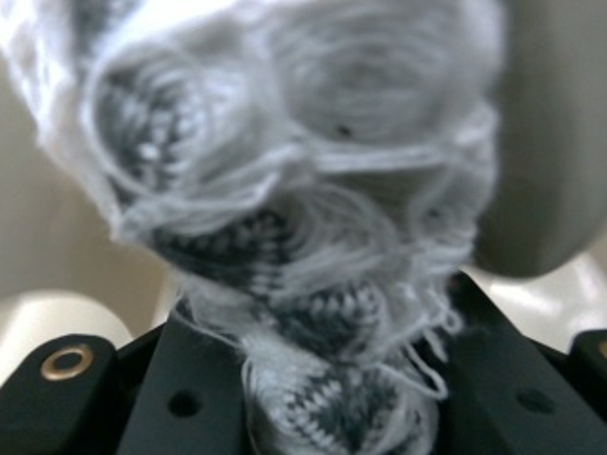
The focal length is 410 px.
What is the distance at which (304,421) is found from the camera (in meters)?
0.06

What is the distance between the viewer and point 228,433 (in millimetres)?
52

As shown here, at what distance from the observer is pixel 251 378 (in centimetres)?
6.0

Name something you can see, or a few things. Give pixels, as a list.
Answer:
- knitted cloth (281, 217)

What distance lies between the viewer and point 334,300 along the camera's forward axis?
5.8 centimetres

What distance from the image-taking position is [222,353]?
0.06m

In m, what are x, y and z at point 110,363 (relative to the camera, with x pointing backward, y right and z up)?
(-0.063, -0.031, -0.022)

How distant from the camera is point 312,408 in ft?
0.20

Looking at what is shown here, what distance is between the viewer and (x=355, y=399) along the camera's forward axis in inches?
2.39

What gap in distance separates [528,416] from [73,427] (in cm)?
5.8

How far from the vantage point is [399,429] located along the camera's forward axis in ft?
0.20

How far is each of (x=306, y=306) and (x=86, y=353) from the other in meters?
0.04

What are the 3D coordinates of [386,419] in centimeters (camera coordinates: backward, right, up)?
(-6.2, 1.2, -2.9)

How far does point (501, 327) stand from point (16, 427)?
0.07 m
